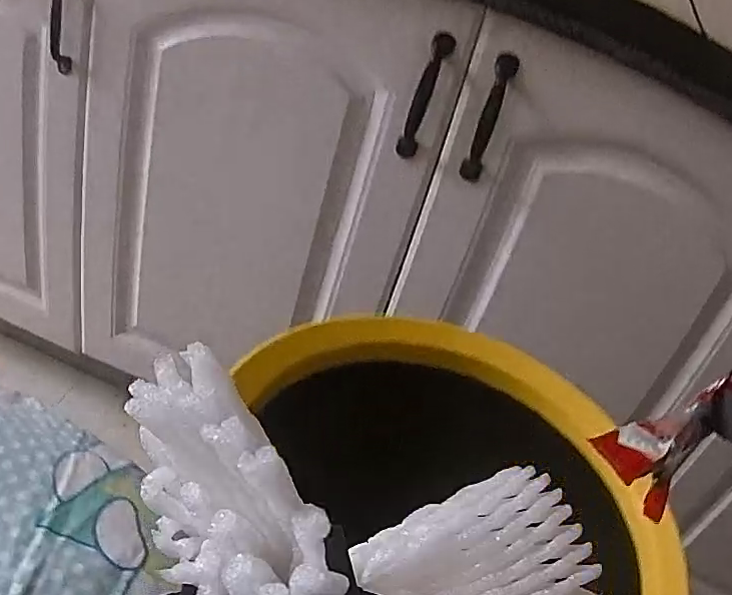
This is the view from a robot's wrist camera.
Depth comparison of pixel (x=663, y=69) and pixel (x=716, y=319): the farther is pixel (x=716, y=319).
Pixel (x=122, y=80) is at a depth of 0.607 meters.
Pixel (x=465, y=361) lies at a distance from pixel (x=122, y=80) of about 0.478 meters.
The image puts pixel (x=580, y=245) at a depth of 0.570 meters.
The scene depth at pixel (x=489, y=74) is 0.518 meters.
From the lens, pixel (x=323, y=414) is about 0.364 meters away.
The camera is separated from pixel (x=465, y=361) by 0.384 meters.
